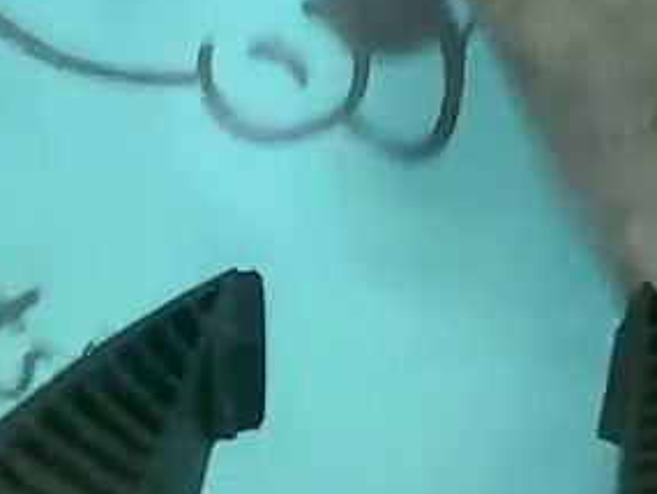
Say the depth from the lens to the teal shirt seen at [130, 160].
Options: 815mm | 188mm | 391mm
188mm
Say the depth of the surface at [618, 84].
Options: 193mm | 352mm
193mm
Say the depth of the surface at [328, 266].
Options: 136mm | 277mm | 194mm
194mm
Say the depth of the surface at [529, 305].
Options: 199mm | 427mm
199mm
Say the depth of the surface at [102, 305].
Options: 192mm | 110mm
192mm
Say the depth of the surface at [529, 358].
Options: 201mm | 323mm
201mm
